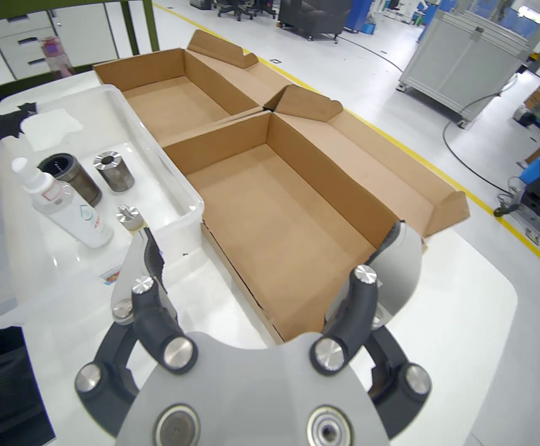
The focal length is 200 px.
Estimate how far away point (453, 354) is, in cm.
25.2
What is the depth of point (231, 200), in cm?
33.4
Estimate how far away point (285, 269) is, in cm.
28.2
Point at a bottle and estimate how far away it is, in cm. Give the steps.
Position in the image: (68, 202)
Edge pixels: (47, 218), (71, 186)
Span in the image = √((71 - 47)² + (218 - 186)²) = 40 px
Physical span ≈ 3.9 cm
Depth = focal length × physical span / span in the image = 200 × 3.9 / 40 = 19.5 cm
